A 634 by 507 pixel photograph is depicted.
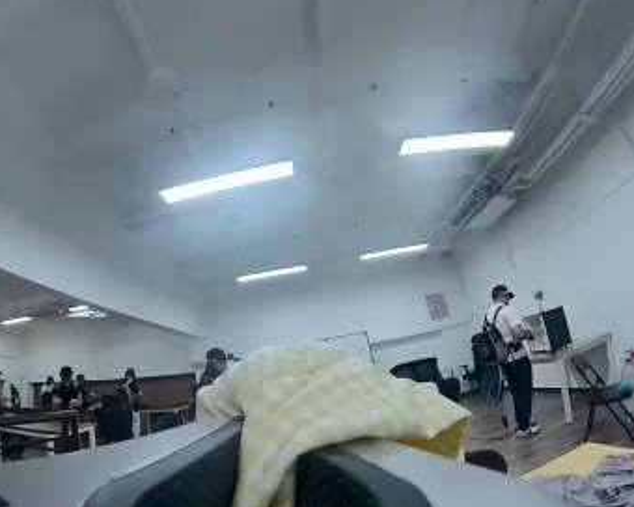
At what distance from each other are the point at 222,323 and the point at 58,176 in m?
4.260

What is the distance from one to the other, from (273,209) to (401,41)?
9.674 feet

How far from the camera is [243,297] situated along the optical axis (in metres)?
5.994

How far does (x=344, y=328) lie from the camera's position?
19.243 feet

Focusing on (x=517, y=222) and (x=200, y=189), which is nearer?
(x=200, y=189)

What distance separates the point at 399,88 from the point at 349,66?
27.46 inches

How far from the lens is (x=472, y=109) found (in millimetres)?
3418

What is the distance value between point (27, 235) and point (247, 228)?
334.5 cm

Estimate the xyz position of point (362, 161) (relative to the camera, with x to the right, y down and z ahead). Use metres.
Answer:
(0.666, -1.316, 4.023)

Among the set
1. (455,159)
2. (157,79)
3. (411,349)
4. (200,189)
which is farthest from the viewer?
(411,349)

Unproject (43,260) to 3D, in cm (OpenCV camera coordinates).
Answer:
(-286.0, -0.3, 214.7)

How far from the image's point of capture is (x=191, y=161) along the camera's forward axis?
3.289 m

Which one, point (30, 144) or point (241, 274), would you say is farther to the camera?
point (241, 274)

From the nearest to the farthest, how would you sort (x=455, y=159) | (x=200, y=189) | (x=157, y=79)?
(x=157, y=79)
(x=200, y=189)
(x=455, y=159)

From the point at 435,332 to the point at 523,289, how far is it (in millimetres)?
2157

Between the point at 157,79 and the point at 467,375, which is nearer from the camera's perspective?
the point at 157,79

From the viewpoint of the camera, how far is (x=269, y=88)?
107.86 inches

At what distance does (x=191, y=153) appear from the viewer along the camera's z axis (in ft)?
10.476

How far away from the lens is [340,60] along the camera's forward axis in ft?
8.631

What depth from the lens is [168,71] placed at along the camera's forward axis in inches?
61.23

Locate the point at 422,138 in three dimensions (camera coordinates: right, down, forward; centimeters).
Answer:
(100.9, -108.3, 260.1)

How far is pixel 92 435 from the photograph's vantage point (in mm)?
2694

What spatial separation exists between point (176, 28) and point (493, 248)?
5.739 meters
